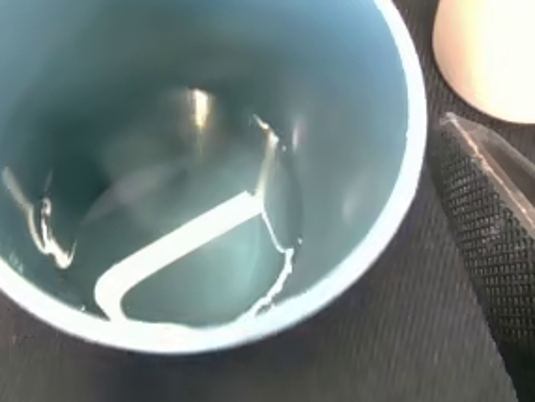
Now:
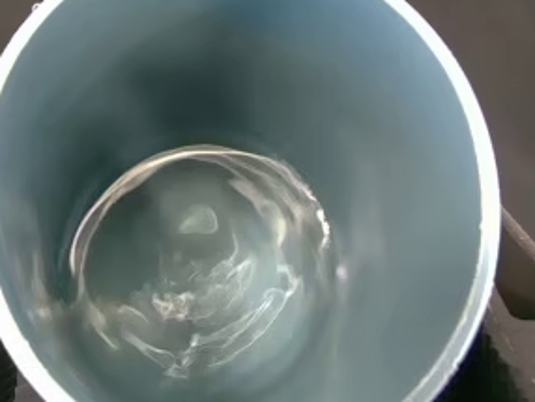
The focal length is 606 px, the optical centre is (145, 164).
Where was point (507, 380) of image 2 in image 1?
on the gripper
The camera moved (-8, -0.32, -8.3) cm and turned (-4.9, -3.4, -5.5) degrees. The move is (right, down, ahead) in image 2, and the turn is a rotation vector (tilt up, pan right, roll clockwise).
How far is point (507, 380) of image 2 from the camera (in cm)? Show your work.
Match in image 1: it moves with the camera, so can't triangulate
Depth by eye ≈ 8.1 cm
